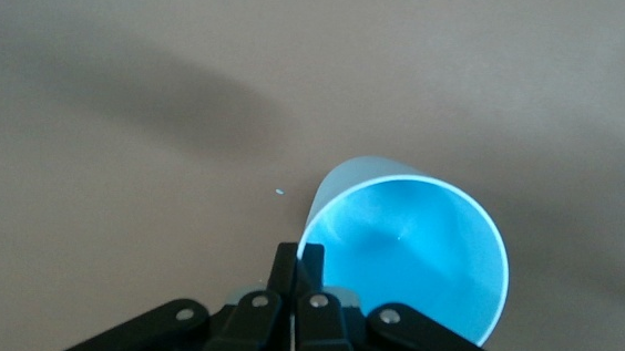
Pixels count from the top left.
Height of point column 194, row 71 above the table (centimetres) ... 0.0
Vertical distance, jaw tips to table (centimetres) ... 24.0
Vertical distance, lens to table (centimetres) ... 38.8
